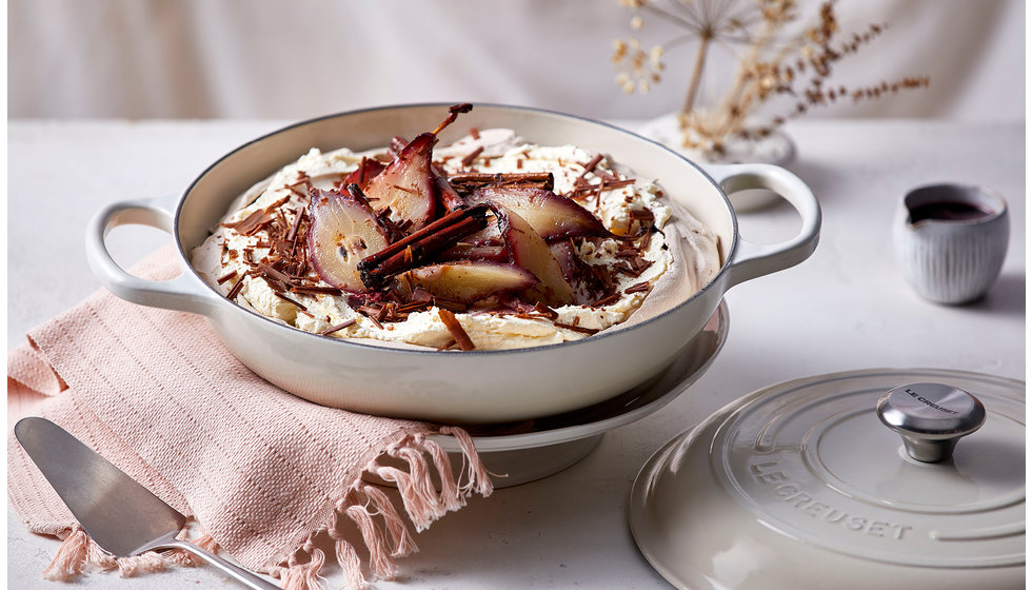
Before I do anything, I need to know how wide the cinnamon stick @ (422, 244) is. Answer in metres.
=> 0.014 metres
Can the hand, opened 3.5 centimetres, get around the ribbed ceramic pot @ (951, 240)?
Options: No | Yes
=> No
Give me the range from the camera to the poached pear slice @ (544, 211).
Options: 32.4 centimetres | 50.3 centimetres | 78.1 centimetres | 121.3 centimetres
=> 78.1 centimetres
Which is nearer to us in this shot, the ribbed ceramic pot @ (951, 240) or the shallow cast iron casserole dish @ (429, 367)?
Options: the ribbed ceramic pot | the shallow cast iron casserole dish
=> the shallow cast iron casserole dish
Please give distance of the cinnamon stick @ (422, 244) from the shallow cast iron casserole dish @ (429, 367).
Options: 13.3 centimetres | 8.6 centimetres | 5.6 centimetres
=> 8.6 centimetres
